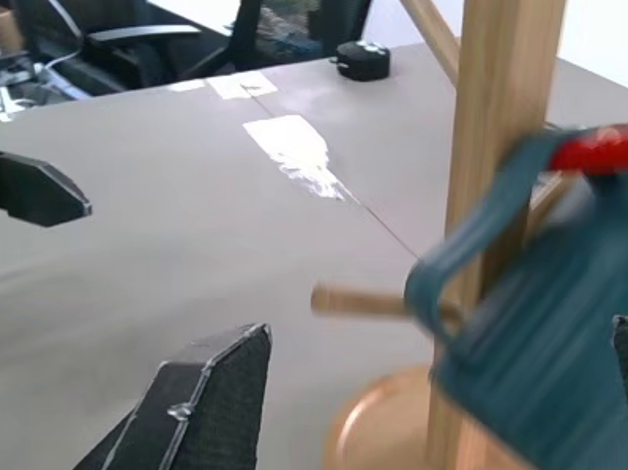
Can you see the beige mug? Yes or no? no
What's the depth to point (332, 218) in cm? 48.2 cm
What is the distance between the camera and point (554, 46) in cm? 16.1 cm
